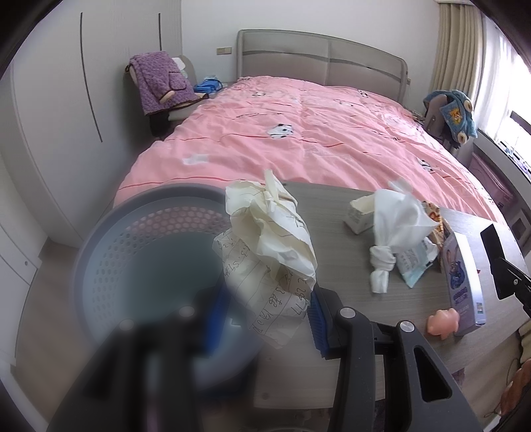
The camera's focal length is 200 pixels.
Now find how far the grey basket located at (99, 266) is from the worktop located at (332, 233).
Approx. 13.0 inches.
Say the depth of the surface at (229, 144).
Approx. 22.0 inches.
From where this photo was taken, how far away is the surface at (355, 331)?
Approx. 2.5 inches.
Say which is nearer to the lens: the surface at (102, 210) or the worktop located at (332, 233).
The worktop located at (332, 233).
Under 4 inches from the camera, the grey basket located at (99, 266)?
Nope.
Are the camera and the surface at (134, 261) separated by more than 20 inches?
Nope.
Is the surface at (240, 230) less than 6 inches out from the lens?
Yep.
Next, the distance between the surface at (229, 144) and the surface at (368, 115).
Approx. 34.7 inches.
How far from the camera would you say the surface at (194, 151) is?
Approx. 20.9 inches.
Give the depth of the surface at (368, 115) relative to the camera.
Approx. 36.9 inches.
